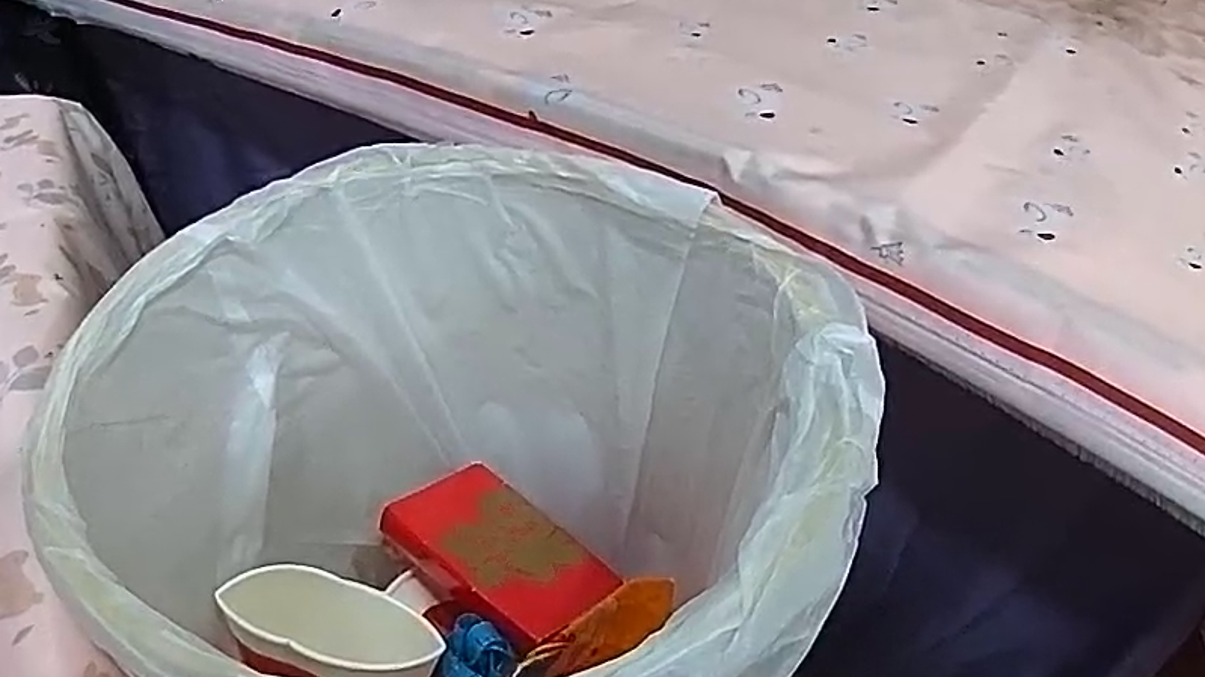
[request] Okay, and how long is the red paper carton seen at (480, 545)?
(A) 3.5 in
(B) 1.7 in
[reply] A
[request] What's the z-distance of the red paper carton seen at (480, 545) from the camera?
(A) 10.5 in
(B) 15.3 in
(C) 7.2 in
(D) 22.2 in
[reply] B
